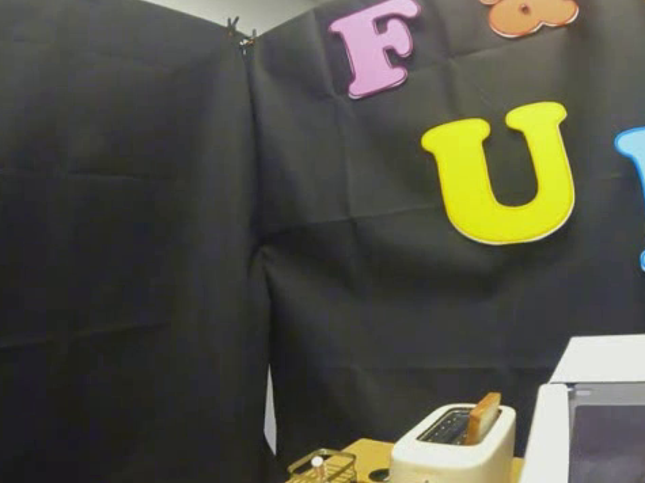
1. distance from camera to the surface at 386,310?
0.92 m.
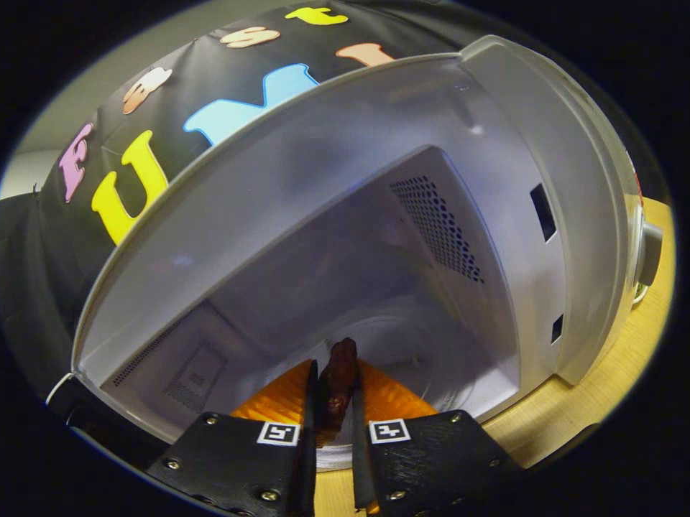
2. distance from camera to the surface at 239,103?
0.38 m.
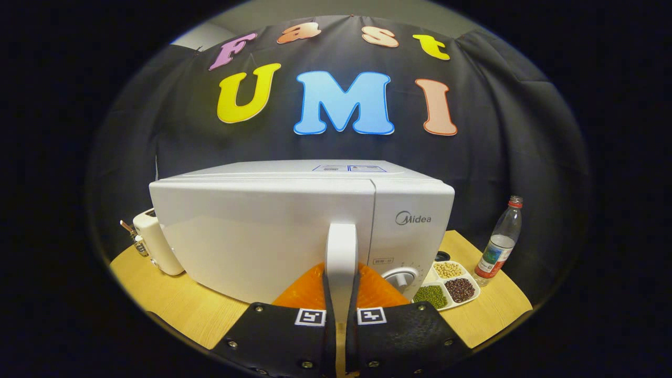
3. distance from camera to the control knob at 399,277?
0.14 m.
